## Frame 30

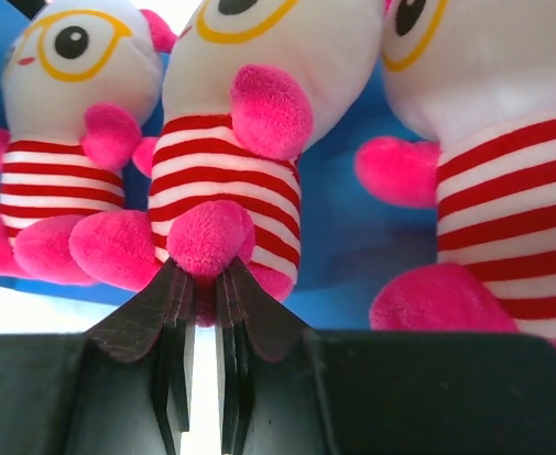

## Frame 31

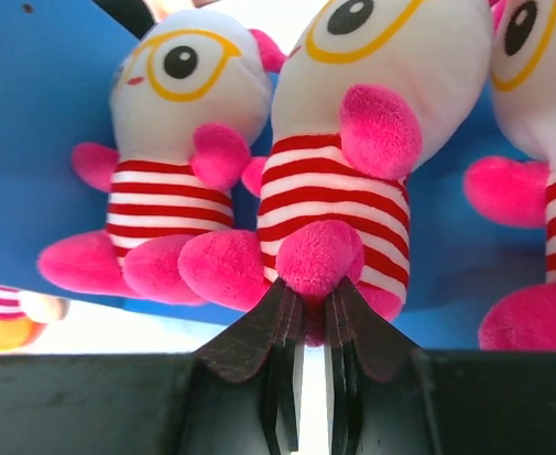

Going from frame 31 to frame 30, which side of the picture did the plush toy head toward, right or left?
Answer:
Left
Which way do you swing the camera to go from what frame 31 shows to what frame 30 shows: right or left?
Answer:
Right
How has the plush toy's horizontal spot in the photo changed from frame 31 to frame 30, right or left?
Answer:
Left
